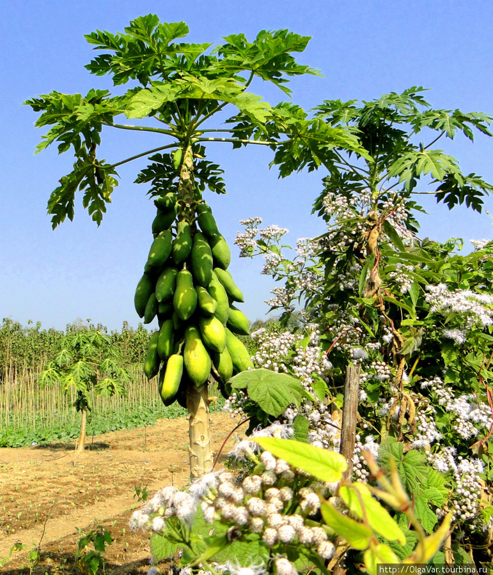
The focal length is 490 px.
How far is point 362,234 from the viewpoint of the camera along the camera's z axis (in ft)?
7.41

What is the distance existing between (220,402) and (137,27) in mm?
17449

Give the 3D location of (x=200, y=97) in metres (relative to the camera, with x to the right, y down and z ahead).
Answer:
(-0.19, -0.80, 2.06)

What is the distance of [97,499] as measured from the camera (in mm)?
7531

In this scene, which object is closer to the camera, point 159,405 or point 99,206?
point 99,206

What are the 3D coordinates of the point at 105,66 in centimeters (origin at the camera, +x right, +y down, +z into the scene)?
(-66, -104, 230)

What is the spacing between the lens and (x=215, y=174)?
2734mm

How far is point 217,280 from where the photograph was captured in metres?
2.28

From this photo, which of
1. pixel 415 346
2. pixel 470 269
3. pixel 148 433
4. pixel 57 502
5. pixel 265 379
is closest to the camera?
pixel 265 379

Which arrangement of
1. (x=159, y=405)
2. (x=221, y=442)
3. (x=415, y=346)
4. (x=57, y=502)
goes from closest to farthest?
(x=415, y=346) → (x=57, y=502) → (x=221, y=442) → (x=159, y=405)

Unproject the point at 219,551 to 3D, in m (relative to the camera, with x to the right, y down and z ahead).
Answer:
(-0.05, 0.52, 0.96)

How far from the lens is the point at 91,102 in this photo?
7.35 ft

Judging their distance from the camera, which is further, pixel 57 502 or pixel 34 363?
pixel 34 363

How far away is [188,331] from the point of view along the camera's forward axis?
7.08 feet

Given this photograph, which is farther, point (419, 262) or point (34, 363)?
point (34, 363)

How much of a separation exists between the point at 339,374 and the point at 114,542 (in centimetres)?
435

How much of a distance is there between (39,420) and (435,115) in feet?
48.5

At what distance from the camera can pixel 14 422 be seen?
566 inches

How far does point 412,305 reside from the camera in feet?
6.93

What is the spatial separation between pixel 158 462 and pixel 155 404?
329 inches

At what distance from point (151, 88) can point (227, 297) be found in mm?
955

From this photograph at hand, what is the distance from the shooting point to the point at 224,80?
197cm

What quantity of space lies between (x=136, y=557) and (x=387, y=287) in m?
4.22
